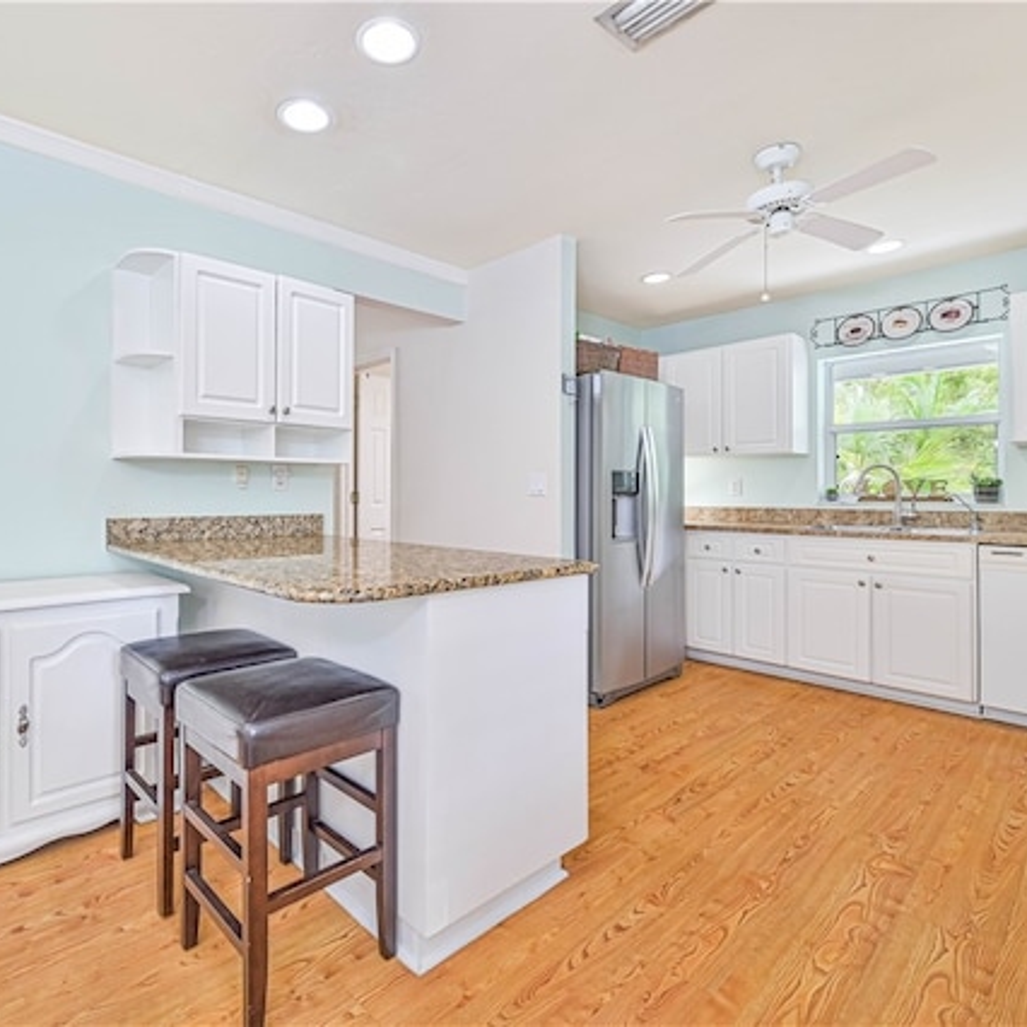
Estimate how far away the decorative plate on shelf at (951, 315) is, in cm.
374.9
